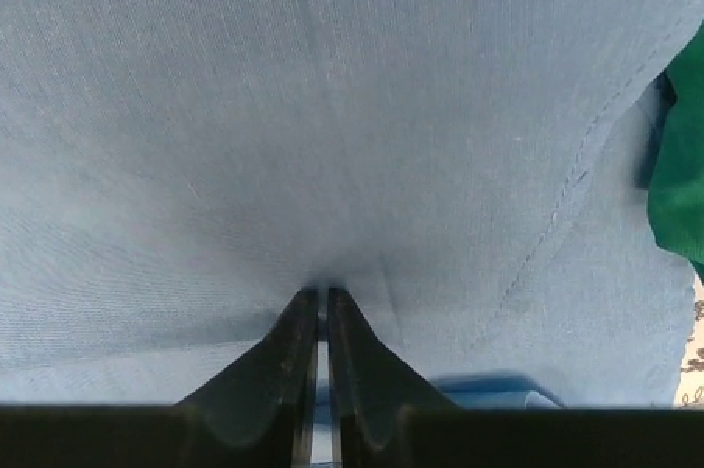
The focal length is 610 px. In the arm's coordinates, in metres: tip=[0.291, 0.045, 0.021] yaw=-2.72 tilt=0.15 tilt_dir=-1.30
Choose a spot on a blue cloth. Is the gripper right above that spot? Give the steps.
Blue cloth: at (355, 78)
Where the gripper would land: (321, 304)
Error right in the picture ~ 0.007 m
Error up in the picture ~ 0.064 m
Picture right, in the arm's axes = (cos(yaw), sin(yaw)) = (cos(-2.72), sin(-2.72)) = (-0.912, -0.409)
Picture up, in the arm's axes = (-sin(yaw), cos(yaw)) = (0.409, -0.912)
Move = error right * picture right + error up * picture up = 0.007 * (-0.912, -0.409) + 0.064 * (0.409, -0.912) = (0.020, -0.061) m
Goal = tip + move = (0.291, 0.045) + (0.020, -0.061) = (0.311, -0.016) m
Length of the move = sqrt(0.020**2 + (-0.061)**2) = 0.064 m
Lined up (within 0.02 m)? 0.064 >= 0.02, so no
